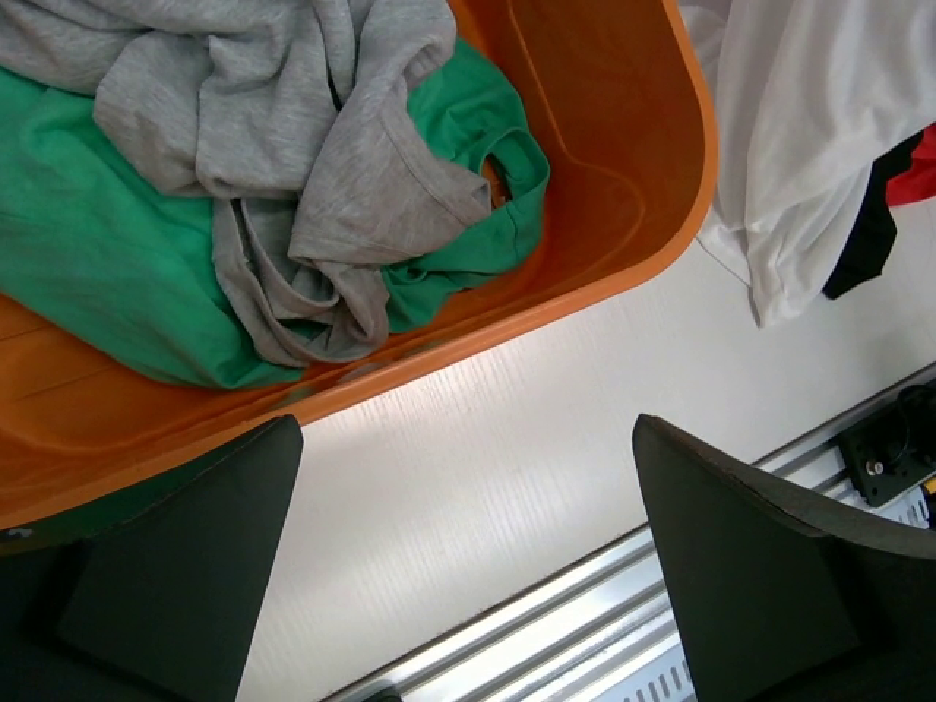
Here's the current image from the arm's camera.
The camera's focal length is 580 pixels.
Is it false that the grey cloth near x=265, y=106 sits right of the photo's centre? yes
Which half of the picture (left or right) would you mask so that the part of the grey cloth near x=265, y=106 disappears? left
